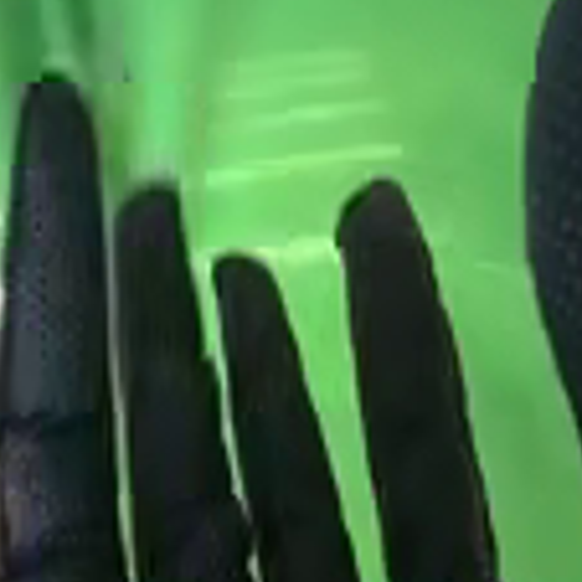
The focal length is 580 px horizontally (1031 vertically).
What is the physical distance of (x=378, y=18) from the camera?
1.12m

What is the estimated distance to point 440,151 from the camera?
1160mm

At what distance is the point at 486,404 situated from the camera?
1.23m

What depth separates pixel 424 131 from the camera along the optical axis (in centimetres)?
115.6

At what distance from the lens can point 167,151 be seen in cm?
120.1

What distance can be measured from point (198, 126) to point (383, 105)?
373mm

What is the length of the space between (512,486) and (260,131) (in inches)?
27.40

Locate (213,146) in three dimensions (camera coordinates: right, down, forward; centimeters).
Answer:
(-15.8, -16.5, 119.6)

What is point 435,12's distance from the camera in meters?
1.11

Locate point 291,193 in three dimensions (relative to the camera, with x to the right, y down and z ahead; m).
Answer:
(0.000, -0.113, 1.205)

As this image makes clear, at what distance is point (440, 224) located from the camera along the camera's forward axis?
1184 mm

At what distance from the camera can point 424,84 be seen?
1138 mm

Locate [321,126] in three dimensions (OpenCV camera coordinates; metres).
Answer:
(0.062, -0.186, 1.176)

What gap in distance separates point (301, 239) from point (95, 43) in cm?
46.7

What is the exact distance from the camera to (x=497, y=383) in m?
1.22

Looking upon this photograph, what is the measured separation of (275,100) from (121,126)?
12.46 inches
